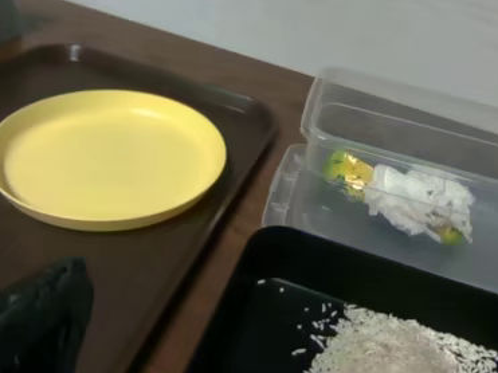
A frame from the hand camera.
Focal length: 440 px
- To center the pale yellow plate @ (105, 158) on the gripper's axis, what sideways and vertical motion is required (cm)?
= left by 16.5 / down by 10.5
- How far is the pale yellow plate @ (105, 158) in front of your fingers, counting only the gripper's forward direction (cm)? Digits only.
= 25.5
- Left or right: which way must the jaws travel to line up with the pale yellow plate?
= left
